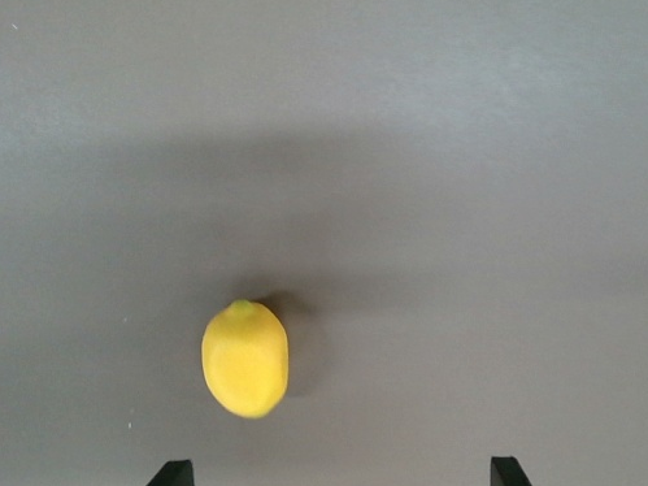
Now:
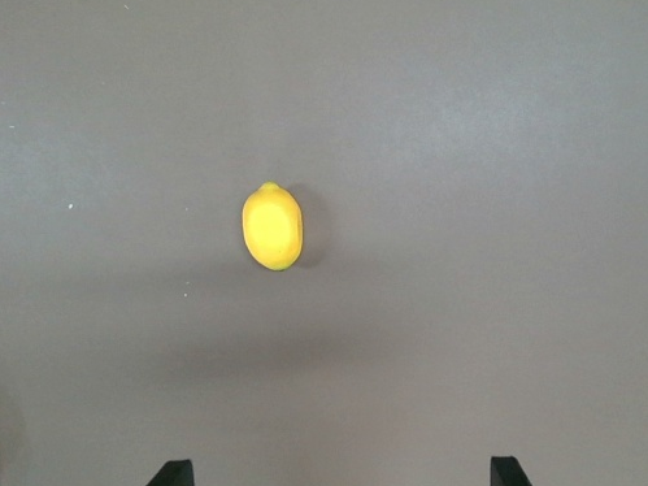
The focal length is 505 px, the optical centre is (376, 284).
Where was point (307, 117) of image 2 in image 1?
[294, 202]
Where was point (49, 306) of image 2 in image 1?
out of view
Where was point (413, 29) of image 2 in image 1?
[455, 78]
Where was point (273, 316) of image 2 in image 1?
[249, 453]
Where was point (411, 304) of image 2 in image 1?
[432, 443]
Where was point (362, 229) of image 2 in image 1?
[371, 352]
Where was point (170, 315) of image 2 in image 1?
[112, 449]
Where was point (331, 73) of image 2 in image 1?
[330, 140]
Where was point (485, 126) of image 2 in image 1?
[549, 221]
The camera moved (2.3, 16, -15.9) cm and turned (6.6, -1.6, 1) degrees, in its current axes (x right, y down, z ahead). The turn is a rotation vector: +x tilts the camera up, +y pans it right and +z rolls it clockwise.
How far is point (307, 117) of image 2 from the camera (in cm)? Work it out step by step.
Same point in image 1: (294, 202)
Lens distortion: small
Corrected for the turn = (294, 202) rotated by (-6.6, 1.6, -1) degrees = (308, 262)
Disparity in y = 262 - 117 = 145 px
Pixels from centre = 262 - 284 = -22 px
Depth = (focal length * move down - pixels from centre * move ahead) / disparity = (505 * 16 - (-22) * (-15.9)) / 145 = (8080 - 349.8) / 145 = 7730.2 / 145 = 53.3 cm
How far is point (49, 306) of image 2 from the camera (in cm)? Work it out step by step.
Same point in image 1: out of view, so can't triangulate
Estimated depth: about 57.8 cm
